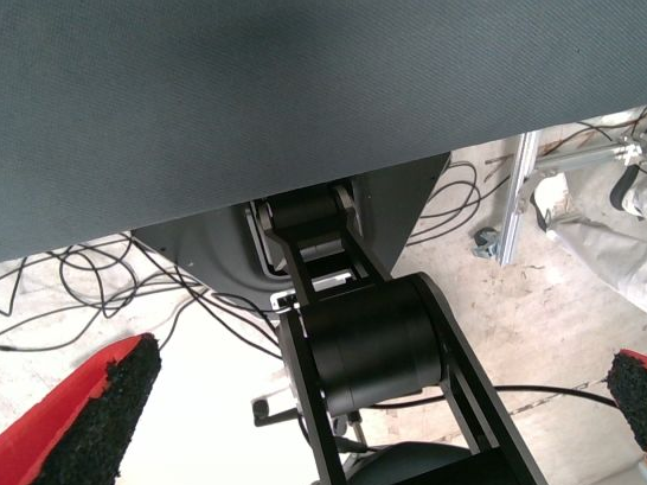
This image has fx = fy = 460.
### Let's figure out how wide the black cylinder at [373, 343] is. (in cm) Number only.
11.8

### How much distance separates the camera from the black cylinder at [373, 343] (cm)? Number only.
44.6

